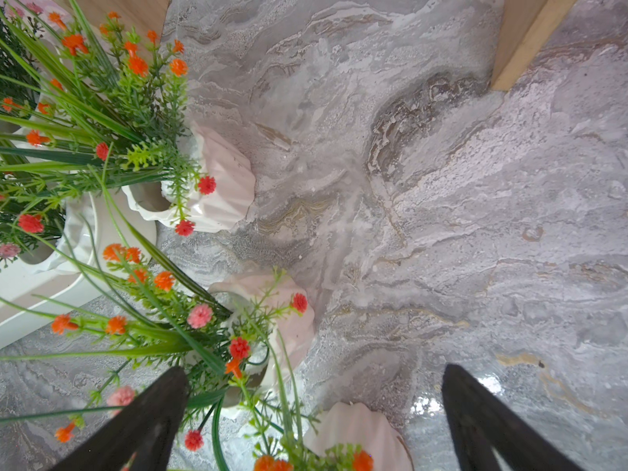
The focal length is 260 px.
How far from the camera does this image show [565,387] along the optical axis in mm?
199

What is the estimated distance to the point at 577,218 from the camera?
0.20 meters

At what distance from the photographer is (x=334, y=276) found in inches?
9.77

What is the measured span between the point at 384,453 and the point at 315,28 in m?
0.35

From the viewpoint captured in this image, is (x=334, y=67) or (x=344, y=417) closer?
(x=344, y=417)

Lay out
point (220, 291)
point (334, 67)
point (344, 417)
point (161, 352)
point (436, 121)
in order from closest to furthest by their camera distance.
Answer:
point (161, 352) < point (220, 291) < point (344, 417) < point (436, 121) < point (334, 67)

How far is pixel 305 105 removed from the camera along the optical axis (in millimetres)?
268

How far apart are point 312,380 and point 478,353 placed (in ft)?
0.46

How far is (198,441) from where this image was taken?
0.426ft

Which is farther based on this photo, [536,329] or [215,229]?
[215,229]

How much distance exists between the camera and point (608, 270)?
0.649ft

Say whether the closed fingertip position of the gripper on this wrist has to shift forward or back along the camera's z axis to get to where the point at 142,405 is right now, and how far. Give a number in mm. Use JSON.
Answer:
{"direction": "back", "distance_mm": 22}

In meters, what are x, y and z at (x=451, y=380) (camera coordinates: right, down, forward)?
(0.047, 0.046, 0.091)

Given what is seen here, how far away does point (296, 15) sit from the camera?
0.914 feet

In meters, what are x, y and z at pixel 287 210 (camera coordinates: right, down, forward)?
(-0.027, -0.023, 0.265)

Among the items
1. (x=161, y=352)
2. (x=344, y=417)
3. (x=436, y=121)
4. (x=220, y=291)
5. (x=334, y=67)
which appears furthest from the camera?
(x=334, y=67)

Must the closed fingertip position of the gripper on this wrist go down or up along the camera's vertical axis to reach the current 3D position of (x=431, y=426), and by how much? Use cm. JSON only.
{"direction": "down", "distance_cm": 9.6}

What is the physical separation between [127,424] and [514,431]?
0.320 feet

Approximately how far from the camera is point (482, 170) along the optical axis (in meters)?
0.22

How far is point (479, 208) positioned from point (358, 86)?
5.97 inches

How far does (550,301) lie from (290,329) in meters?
0.20

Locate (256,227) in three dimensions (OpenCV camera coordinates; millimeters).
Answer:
(-59, -8, 272)

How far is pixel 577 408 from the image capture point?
0.20 meters

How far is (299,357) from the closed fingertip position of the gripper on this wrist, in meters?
0.13

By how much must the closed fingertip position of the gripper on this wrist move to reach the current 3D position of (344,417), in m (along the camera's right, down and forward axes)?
(0.024, 0.084, 0.114)

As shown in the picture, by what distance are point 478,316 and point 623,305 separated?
0.09 metres

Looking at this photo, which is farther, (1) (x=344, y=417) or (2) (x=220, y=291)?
(1) (x=344, y=417)
